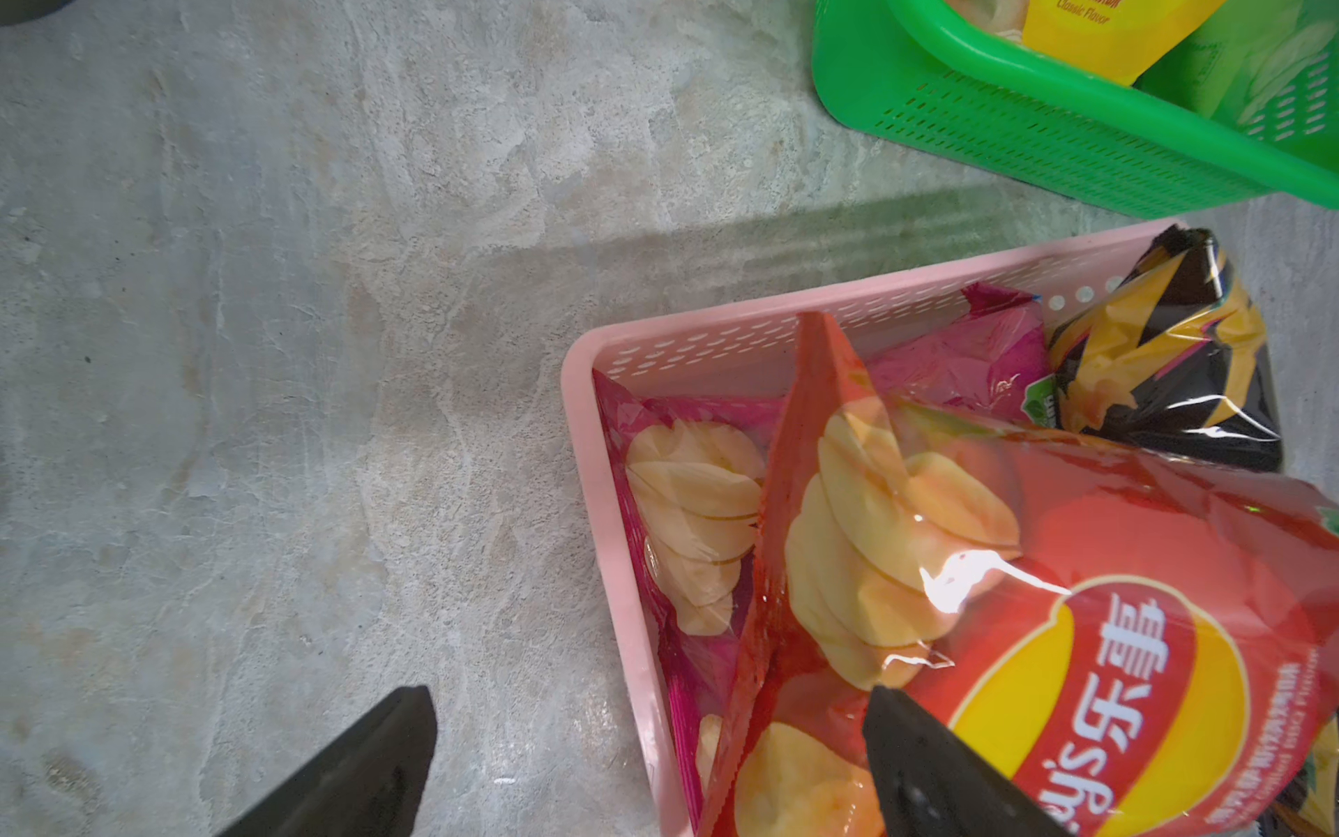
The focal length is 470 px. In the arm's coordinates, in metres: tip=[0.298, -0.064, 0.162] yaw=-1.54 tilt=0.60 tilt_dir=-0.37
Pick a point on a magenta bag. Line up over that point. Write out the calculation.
Magenta bag: at (685, 446)
Spot straight below the gripper: (577, 567)
Error right in the image ≈ 0.031 m
Error up in the image ≈ 0.053 m
Image right, in the arm's axes = (cos(yaw), sin(yaw)) = (cos(-1.54), sin(-1.54)) = (0.031, -1.000)
Image up, in the arm's axes = (-sin(yaw), cos(yaw)) = (1.000, 0.031)
Move = error right · image right + error up · image up = 0.031 · (0.031, -1.000) + 0.053 · (1.000, 0.031) = (0.054, -0.029) m
New position = tip + move = (0.298, -0.064) + (0.054, -0.029) = (0.352, -0.093) m
Length of the move = √(0.054² + (-0.029)²) = 0.061 m
Lined up before moving (within 0.02 m)? 0.061 ≥ 0.02, so no
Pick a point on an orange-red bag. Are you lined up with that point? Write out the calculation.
Orange-red bag: at (1090, 594)
Spot straight below the gripper: (577, 567)
Error right in the image ≈ 0.099 m
Error up in the image ≈ 0.017 m (measured in the arm's xy plane; from this camera angle, the point appears below the landing spot)
Image right, in the arm's axes = (cos(yaw), sin(yaw)) = (cos(-1.54), sin(-1.54)) = (0.031, -1.000)
Image up, in the arm's axes = (-sin(yaw), cos(yaw)) = (1.000, 0.031)
Move = error right · image right + error up · image up = 0.099 · (0.031, -1.000) + 0.017 · (1.000, 0.031) = (0.020, -0.098) m
New position = tip + move = (0.298, -0.064) + (0.020, -0.098) = (0.318, -0.162) m
Length of the move = √(0.020² + (-0.098)²) = 0.100 m
Lined up (within 0.02 m)? 0.100 ≥ 0.02, so no
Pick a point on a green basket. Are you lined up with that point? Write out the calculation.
Green basket: at (1048, 126)
Spot straight below the gripper: (577, 567)
Error right in the image ≈ 0.242 m
Error up in the image ≈ 0.218 m
Image right, in the arm's axes = (cos(yaw), sin(yaw)) = (cos(-1.54), sin(-1.54)) = (0.031, -1.000)
Image up, in the arm's axes = (-sin(yaw), cos(yaw)) = (1.000, 0.031)
Move = error right · image right + error up · image up = 0.242 · (0.031, -1.000) + 0.218 · (1.000, 0.031) = (0.226, -0.235) m
New position = tip + move = (0.298, -0.064) + (0.226, -0.235) = (0.524, -0.299) m
Length of the move = √(0.226² + (-0.235)²) = 0.326 m
Lined up (within 0.02 m)? 0.326 ≥ 0.02, so no
